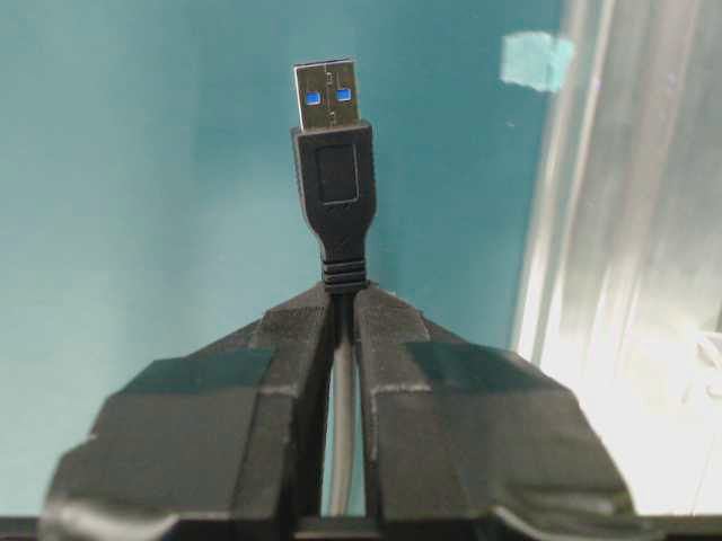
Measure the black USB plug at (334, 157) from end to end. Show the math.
True span: about 4.7 cm
Opposite edges: (323, 61), (350, 291)
Span in pixels = sqrt((350 - 323)^2 + (291 - 61)^2) = 232 px
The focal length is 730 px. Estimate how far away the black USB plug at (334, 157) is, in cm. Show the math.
Distance = focal length * true span / span in pixels = 730 * 4.7 / 232 = 14.8 cm
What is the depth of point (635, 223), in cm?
17.0
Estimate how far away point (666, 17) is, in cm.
15.5
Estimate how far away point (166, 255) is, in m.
0.192
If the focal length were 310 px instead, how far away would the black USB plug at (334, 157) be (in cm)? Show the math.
Distance = focal length * true span / span in pixels = 310 * 4.7 / 232 = 6.3 cm
